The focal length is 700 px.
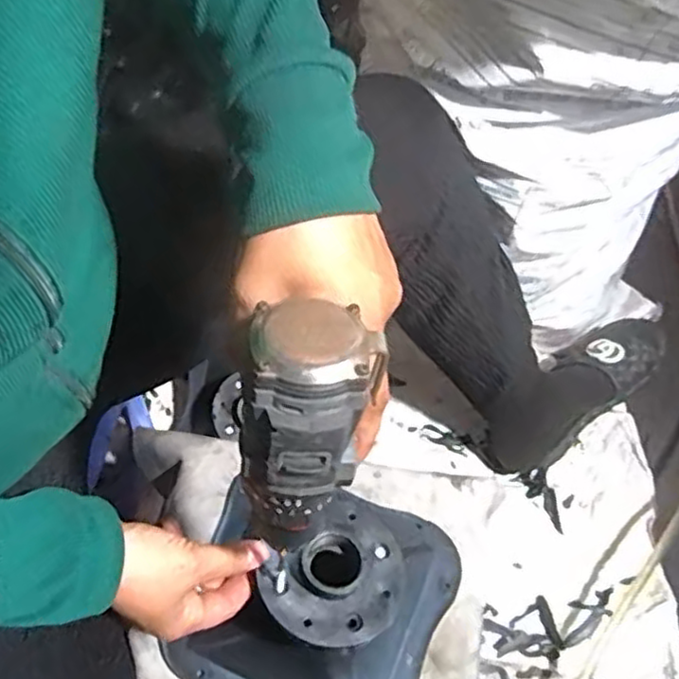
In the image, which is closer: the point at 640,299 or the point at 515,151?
the point at 515,151

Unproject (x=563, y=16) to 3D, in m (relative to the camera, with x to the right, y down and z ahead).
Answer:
(0.164, -0.240, 0.569)

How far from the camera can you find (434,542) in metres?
0.545

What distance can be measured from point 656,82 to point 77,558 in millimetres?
544

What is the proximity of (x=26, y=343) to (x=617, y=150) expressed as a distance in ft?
1.951

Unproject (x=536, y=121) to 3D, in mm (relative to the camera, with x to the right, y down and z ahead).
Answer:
(167, -187, 650)

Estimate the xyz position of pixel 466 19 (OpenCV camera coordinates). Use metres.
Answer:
(0.100, -0.260, 0.613)

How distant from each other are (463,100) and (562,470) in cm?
48.4

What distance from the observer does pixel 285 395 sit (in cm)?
27.6

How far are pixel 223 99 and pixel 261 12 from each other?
1.63 inches

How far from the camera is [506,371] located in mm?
749

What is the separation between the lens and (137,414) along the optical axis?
2.159 feet

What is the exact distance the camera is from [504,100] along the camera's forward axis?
0.636 m

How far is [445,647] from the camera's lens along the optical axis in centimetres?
50.7

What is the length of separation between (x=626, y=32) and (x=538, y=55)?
0.061 meters

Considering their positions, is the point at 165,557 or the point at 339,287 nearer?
the point at 339,287

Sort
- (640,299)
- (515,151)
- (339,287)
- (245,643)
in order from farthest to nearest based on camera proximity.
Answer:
(640,299) → (515,151) → (245,643) → (339,287)

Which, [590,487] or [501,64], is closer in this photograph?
[501,64]

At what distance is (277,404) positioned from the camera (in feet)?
0.918

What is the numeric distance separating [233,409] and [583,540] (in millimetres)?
450

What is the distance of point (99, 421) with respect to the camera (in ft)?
2.078

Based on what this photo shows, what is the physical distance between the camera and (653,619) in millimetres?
802

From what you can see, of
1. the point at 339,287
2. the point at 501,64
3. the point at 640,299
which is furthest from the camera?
the point at 640,299
